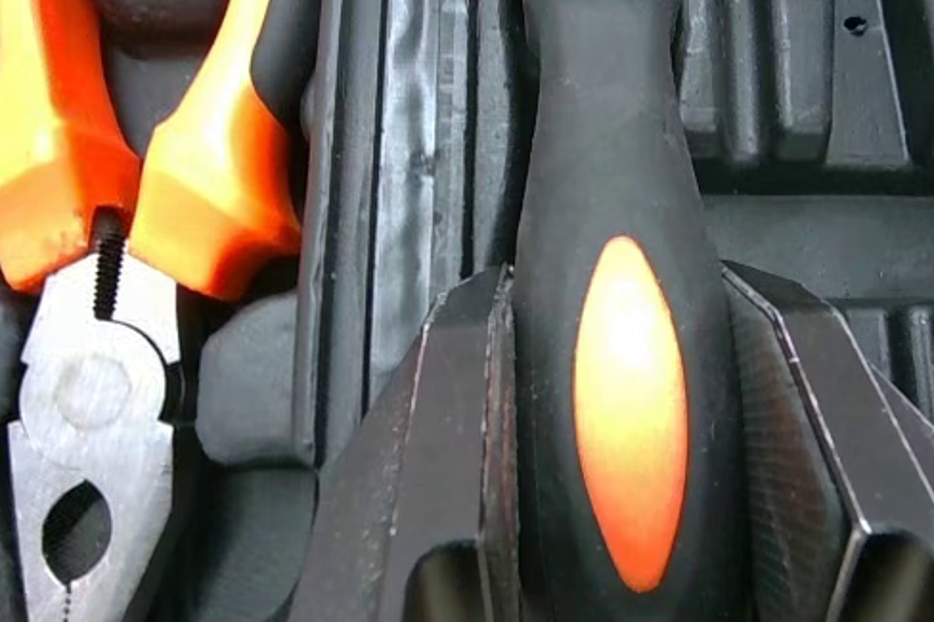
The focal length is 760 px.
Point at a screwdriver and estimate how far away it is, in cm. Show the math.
Position in the image: (605, 106)
Edges: (517, 261), (714, 252)
Span in pixels = √((714 - 517)² + (261 - 252)²) = 197 px
Real span ≈ 2.2 cm
Depth = focal length × real span / span in pixels = 760 × 2.2 / 197 = 8.5 cm
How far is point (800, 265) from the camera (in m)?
0.117
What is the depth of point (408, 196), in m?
0.100
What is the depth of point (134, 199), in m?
0.106
